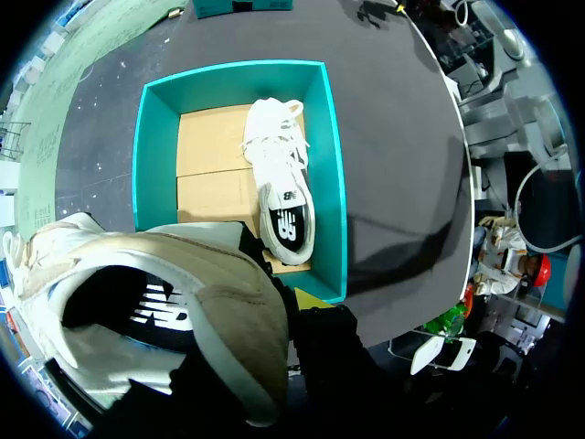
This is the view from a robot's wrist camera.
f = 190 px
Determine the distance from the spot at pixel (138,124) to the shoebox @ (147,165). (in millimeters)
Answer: 69 millimeters
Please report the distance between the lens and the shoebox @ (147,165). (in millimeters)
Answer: 242 millimeters
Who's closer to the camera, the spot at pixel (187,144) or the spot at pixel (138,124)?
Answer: the spot at pixel (138,124)
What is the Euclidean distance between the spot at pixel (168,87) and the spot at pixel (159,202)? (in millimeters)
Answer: 202 millimeters
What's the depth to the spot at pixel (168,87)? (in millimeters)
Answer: 225 millimeters
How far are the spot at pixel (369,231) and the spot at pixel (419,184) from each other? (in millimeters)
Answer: 201 millimeters
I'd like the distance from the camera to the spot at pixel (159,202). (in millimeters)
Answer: 280 millimeters
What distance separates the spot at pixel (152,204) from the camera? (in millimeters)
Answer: 257 millimeters
